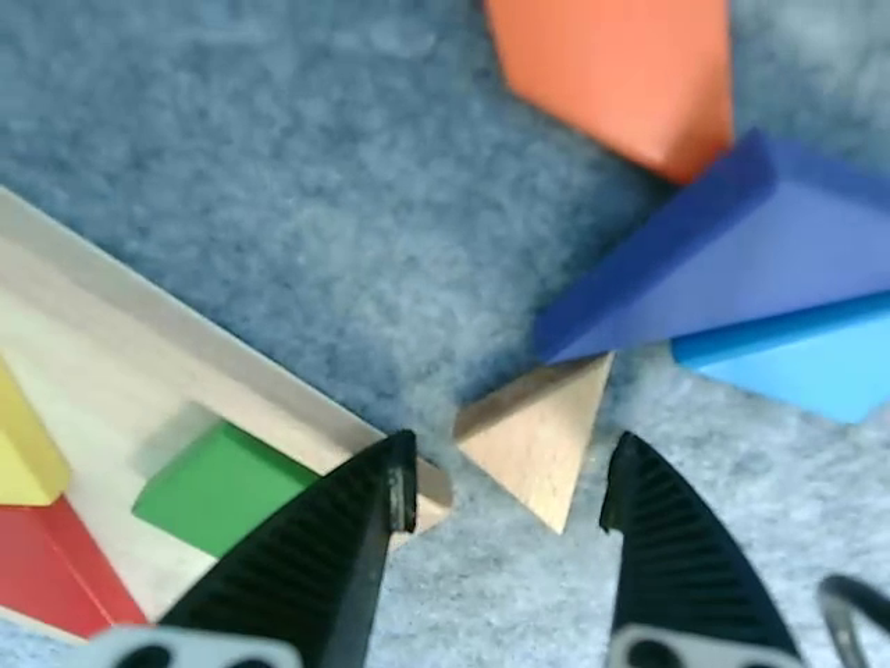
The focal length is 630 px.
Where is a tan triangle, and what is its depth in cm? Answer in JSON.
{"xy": [526, 432], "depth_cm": 11.2}
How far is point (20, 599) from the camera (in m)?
0.157
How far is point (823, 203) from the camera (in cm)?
7.1
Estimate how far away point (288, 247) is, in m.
0.101
